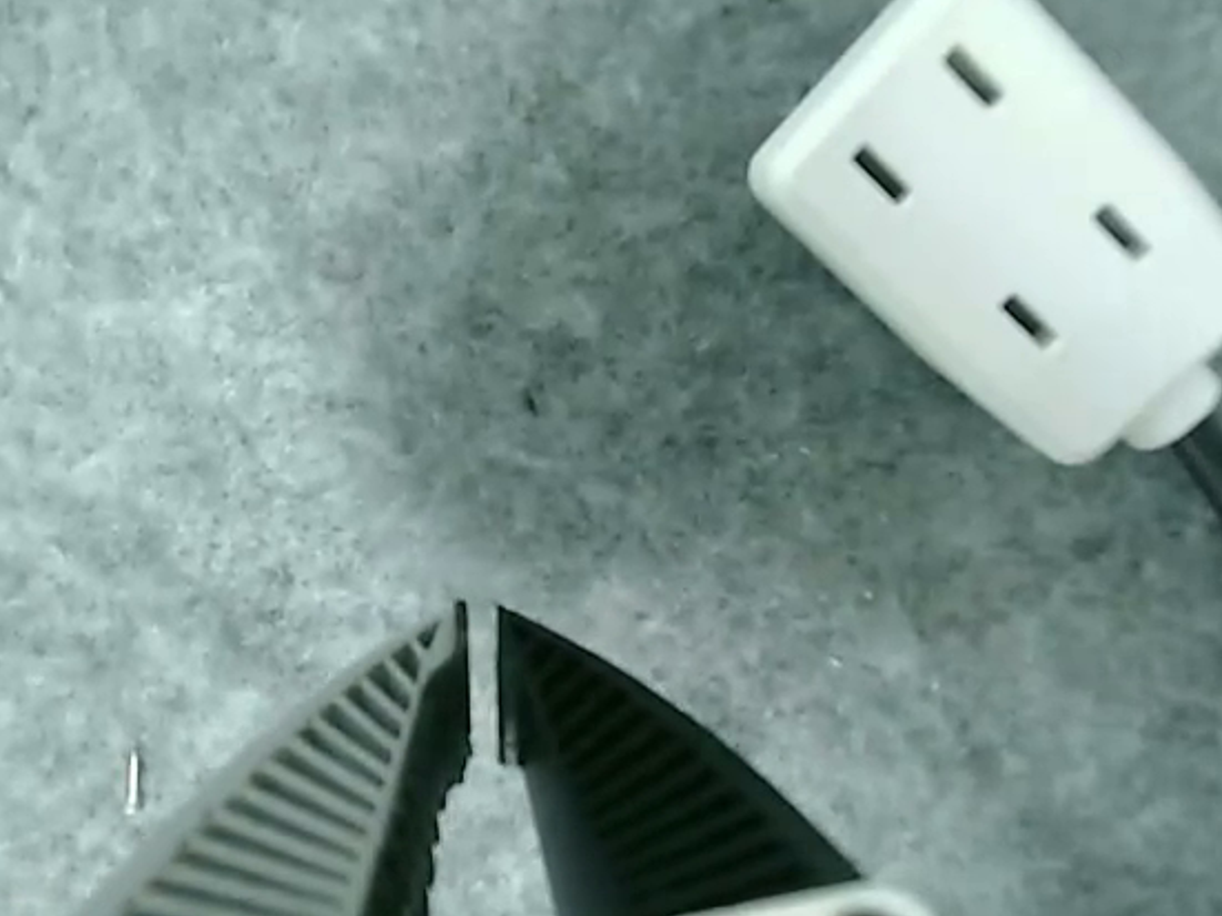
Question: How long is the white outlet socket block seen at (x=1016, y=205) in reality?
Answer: approximately 5.6 cm

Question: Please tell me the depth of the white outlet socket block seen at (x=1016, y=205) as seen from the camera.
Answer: approximately 10.0 cm

